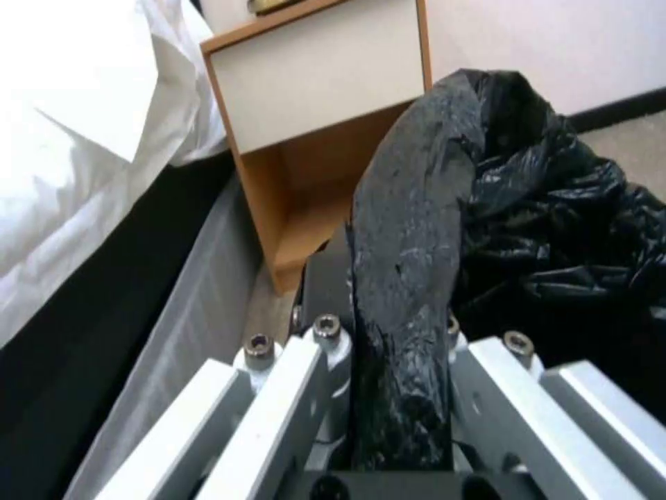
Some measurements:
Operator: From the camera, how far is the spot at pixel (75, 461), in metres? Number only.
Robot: 0.376
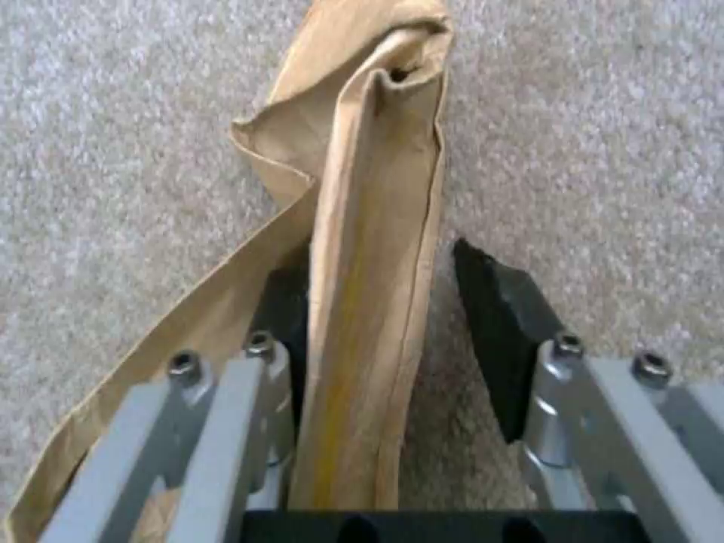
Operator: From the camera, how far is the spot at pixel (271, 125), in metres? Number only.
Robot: 0.144
